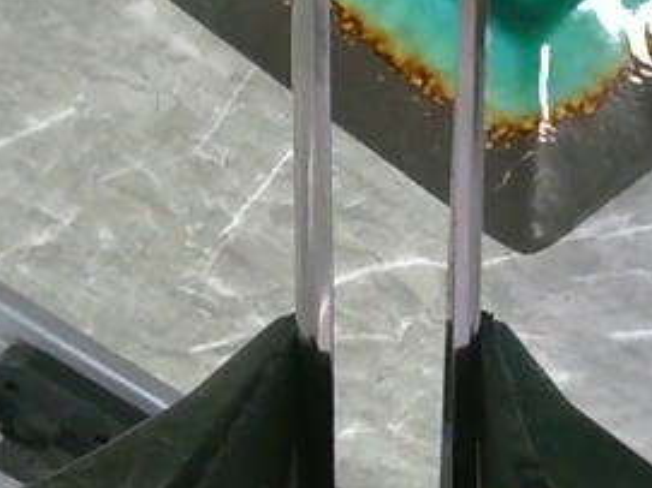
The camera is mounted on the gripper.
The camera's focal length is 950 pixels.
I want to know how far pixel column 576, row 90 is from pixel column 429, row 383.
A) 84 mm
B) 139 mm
B)
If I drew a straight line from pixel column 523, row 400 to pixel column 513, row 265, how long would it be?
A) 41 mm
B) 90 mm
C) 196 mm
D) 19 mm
C)
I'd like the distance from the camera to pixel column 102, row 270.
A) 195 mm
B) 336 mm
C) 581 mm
B)
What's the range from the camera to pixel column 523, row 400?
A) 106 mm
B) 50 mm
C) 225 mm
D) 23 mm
A)
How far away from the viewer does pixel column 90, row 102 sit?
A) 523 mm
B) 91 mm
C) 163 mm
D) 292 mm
D)
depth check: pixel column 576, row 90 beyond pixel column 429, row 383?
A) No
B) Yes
A)
